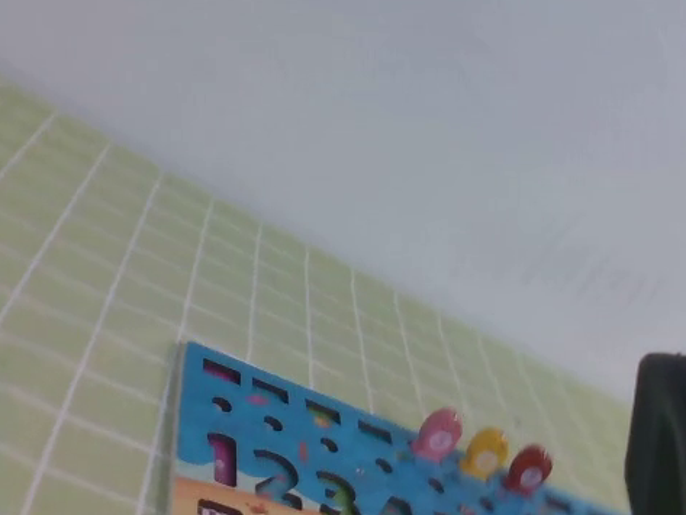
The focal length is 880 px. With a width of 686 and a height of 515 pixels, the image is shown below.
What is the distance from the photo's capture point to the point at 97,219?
0.613 meters

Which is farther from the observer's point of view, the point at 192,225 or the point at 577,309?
the point at 577,309

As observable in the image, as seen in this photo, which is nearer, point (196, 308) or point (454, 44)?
point (196, 308)

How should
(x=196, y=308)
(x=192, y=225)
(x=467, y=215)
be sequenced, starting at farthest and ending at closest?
(x=467, y=215) > (x=192, y=225) > (x=196, y=308)

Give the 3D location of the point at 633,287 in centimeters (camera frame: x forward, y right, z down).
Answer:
(85.2, 28.2, 3.0)

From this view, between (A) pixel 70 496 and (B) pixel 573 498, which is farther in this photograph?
(B) pixel 573 498

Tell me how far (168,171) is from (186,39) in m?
0.114

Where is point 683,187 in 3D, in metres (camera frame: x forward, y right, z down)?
(0.799, 0.312, -0.064)

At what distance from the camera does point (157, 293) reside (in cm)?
57.4

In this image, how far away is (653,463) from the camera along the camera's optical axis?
110 mm

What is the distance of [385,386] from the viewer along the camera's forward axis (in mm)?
643

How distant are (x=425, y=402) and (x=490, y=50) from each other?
0.293 meters

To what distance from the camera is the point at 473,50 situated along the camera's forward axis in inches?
28.35

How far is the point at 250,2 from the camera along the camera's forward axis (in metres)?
0.690

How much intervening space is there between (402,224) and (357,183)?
0.193ft

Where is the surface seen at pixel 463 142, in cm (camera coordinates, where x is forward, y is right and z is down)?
(76.2, 10.5, -10.0)

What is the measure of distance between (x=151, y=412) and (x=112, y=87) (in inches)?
13.39

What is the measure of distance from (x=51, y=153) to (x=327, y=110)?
0.221 m

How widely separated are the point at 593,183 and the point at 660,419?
71.4 cm

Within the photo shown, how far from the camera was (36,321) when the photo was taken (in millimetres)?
484

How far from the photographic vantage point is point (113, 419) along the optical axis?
0.451 metres

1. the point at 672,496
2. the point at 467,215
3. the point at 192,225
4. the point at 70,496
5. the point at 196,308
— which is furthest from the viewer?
the point at 467,215

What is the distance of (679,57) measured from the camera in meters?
0.735
